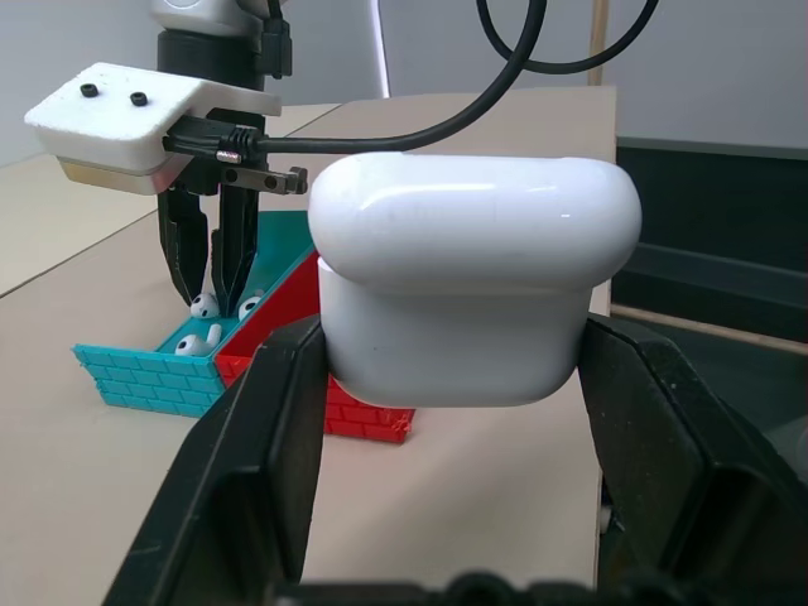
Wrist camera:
<question>What is the distance between the camera and the small glossy white rounded case?</question>
<answer>0.072 metres</answer>
<question>How wide do my fingers need to spread to hold the small glossy white rounded case?</question>
<answer>0.045 metres</answer>
